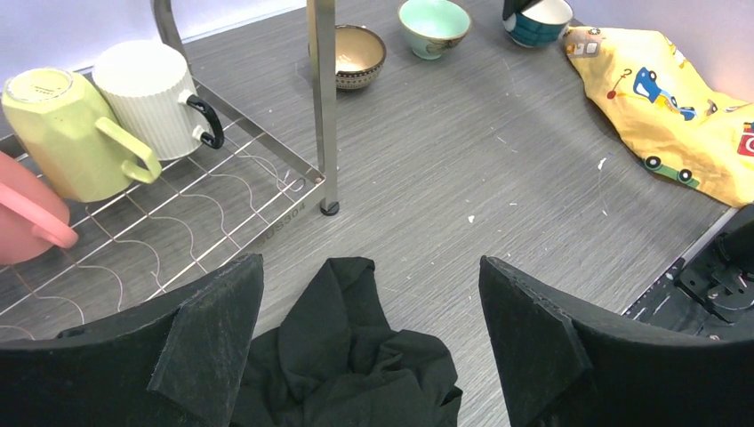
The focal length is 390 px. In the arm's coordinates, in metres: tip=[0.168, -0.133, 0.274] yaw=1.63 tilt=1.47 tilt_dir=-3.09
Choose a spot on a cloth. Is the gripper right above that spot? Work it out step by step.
Cloth: pixel (391, 374)
Spot straight below the gripper: (355, 368)
Gap right in the image ~ 0.028 m
Gap up in the image ~ -0.005 m
Image right, in the arm's axes = (cos(yaw), sin(yaw)) = (cos(1.63), sin(1.63)) = (-0.059, 0.998)
Image up, in the arm's axes = (-sin(yaw), cos(yaw)) = (-0.998, -0.059)
Move = gap right * image right + gap up * image up = 0.028 * (-0.059, 0.998) + (-0.005) * (-0.998, -0.059) = (0.003, 0.028) m
New position = tip + move = (0.168, -0.133) + (0.003, 0.028) = (0.171, -0.105) m
Length of the move = sqrt(0.003**2 + 0.028**2) = 0.028 m
Lined up (within 0.02 m)? 0.028 >= 0.02, so no
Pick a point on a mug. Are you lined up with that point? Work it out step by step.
Mug: pixel (140, 75)
Spot straight below the gripper: (355, 368)
Gap right in the image ~ -0.218 m
Gap up in the image ~ 0.251 m
Image right, in the arm's axes = (cos(yaw), sin(yaw)) = (cos(1.63), sin(1.63)) = (-0.059, 0.998)
Image up, in the arm's axes = (-sin(yaw), cos(yaw)) = (-0.998, -0.059)
Move = gap right * image right + gap up * image up = -0.218 * (-0.059, 0.998) + 0.251 * (-0.998, -0.059) = (-0.238, -0.232) m
New position = tip + move = (0.168, -0.133) + (-0.238, -0.232) = (-0.070, -0.365) m
Length of the move = sqrt((-0.238)**2 + (-0.232)**2) = 0.332 m
Lined up (within 0.02 m)? 0.332 >= 0.02, so no
